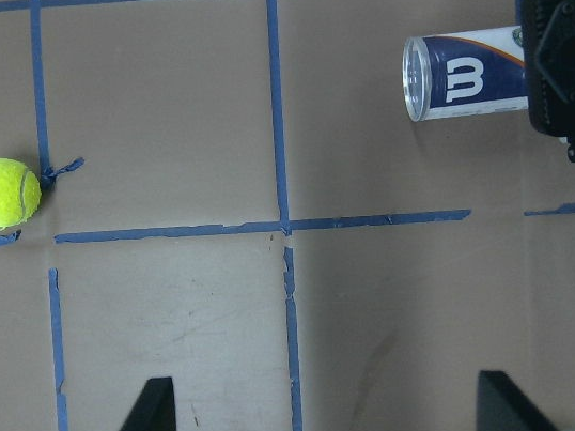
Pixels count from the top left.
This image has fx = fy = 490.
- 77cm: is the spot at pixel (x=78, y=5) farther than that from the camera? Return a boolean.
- False
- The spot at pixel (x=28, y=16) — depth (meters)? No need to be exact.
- Approximately 0.49m.
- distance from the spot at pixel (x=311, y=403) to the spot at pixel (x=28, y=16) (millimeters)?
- Approximately 484mm.
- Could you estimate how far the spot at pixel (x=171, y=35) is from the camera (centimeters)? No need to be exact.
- Approximately 49cm.
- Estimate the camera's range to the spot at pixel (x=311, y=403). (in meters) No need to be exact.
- Approximately 0.50m.
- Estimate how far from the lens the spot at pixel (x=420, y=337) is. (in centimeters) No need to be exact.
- Approximately 50cm.
